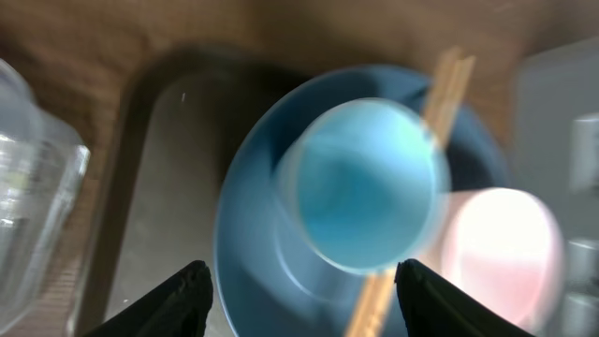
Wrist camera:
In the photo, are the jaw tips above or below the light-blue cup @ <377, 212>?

below

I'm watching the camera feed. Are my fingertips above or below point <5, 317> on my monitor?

above

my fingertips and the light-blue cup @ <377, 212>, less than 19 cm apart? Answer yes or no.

yes

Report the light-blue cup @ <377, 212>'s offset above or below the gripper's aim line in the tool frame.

down by 2.5 cm

